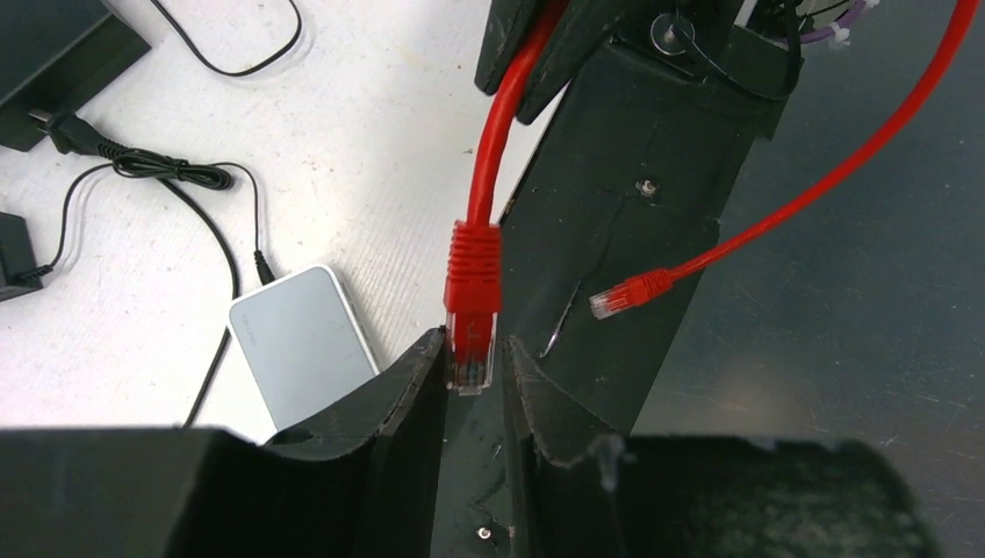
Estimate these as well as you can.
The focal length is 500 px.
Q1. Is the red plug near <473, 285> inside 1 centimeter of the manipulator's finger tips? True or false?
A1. False

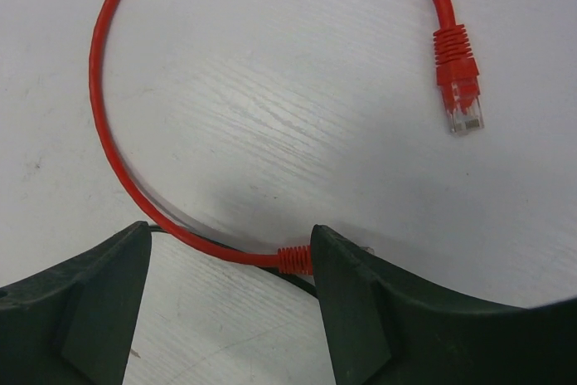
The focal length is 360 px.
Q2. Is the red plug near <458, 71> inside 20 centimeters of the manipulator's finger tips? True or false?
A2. True

